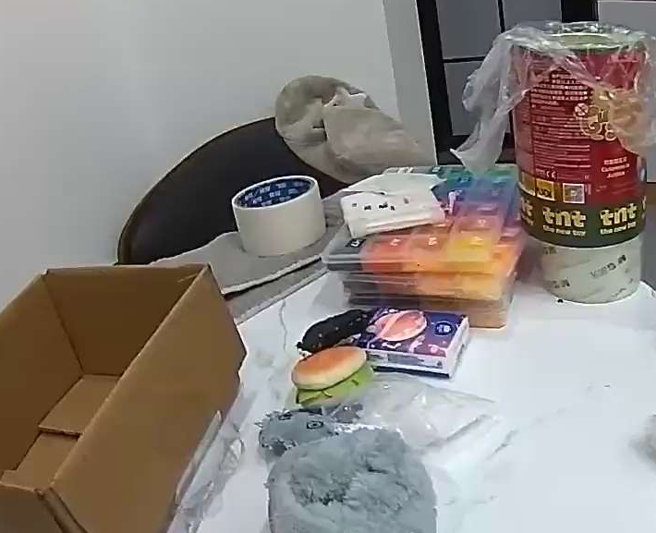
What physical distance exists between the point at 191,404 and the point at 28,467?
0.154 meters

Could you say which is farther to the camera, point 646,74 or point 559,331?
point 559,331

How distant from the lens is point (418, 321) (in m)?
0.482

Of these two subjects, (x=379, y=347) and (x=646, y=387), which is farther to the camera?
(x=379, y=347)

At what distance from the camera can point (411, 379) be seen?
442 mm

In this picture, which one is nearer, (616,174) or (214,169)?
(616,174)

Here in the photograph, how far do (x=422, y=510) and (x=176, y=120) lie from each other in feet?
3.399

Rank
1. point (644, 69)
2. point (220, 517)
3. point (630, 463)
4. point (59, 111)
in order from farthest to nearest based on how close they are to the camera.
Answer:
point (59, 111)
point (644, 69)
point (220, 517)
point (630, 463)

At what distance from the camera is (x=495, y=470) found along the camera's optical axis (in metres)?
0.370

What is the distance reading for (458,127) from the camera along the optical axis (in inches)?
112.85

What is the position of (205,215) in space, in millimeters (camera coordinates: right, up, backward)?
(-199, 86, -1108)

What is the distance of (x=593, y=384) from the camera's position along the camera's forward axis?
0.417m

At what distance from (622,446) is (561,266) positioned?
6.70 inches

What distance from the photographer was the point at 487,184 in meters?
0.582

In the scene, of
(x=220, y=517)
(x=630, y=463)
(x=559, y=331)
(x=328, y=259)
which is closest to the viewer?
(x=630, y=463)

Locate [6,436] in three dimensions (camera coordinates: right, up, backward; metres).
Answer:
(-0.235, -0.110, -0.448)

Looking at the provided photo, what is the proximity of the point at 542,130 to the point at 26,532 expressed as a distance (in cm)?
40.2

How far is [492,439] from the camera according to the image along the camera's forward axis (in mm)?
395

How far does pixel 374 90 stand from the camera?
3.596 ft

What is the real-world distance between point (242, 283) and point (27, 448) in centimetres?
24.0

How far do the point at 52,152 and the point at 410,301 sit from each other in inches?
28.80

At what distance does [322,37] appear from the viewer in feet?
3.505

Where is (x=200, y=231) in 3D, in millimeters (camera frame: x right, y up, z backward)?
(-208, 61, -1111)
